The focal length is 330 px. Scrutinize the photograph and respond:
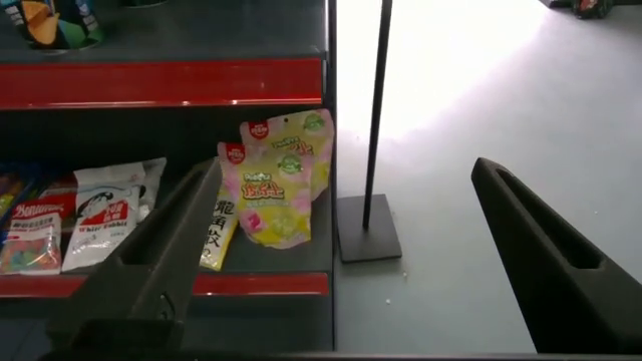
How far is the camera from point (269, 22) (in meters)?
0.358

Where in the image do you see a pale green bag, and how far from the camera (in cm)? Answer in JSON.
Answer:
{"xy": [276, 179], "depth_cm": 56.2}

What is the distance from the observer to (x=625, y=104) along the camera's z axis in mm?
1856

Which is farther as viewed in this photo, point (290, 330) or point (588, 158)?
point (588, 158)

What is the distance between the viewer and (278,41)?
12.62 inches

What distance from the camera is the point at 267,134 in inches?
24.15

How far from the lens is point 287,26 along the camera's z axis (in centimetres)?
34.9

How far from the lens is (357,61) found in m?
2.024

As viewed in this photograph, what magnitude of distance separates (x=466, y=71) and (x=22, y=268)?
84.59 inches

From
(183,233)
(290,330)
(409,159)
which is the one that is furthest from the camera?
(409,159)

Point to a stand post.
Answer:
[373,120]

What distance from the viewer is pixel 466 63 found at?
203.5cm

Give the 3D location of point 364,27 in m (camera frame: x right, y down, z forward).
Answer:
(0.300, -1.078, 2.293)

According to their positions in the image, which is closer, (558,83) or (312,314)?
(312,314)

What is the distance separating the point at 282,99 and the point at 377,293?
959 mm

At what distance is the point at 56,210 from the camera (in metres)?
0.669

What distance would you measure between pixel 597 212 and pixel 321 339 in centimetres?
130.7

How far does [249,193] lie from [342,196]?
2.690 feet

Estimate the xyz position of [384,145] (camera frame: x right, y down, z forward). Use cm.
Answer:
(30.0, -17.1, 156.6)
